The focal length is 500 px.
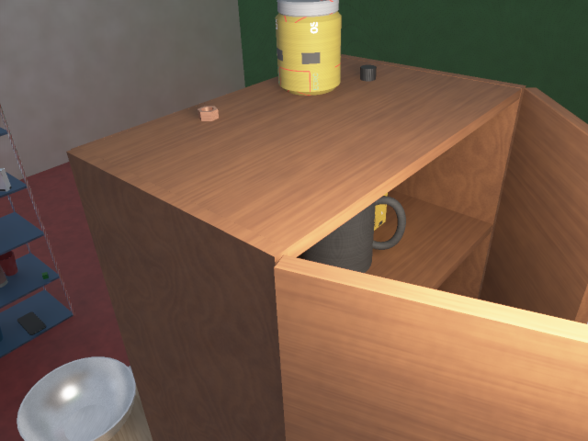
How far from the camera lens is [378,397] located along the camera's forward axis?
1.100 ft

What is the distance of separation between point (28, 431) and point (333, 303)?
2.504 ft

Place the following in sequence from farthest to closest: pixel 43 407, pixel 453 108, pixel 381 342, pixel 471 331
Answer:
1. pixel 43 407
2. pixel 453 108
3. pixel 381 342
4. pixel 471 331

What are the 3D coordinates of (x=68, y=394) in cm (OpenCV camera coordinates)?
(-41.7, 32.2, 92.4)

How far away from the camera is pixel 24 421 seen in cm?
84.0

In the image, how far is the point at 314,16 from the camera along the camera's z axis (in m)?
0.546

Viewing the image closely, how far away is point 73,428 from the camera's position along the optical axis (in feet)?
2.892

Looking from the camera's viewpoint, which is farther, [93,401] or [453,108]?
[93,401]

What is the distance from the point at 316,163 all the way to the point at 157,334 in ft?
0.814

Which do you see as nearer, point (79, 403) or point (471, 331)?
point (471, 331)

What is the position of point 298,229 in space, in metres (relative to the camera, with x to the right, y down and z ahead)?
(0.003, 0.006, 0.347)

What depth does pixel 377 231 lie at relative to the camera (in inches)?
26.92

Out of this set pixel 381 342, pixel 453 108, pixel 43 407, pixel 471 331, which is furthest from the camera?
pixel 43 407

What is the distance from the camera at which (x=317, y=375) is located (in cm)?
34.9

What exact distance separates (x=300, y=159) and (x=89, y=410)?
72.5 centimetres

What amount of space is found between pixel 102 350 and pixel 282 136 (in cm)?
190.0

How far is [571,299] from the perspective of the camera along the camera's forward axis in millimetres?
507

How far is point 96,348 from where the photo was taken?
210.7 cm

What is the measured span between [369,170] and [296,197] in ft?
0.248

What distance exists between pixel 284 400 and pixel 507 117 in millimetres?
443

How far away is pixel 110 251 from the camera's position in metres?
0.507

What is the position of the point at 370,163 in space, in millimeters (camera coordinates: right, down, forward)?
(66, -49, 431)
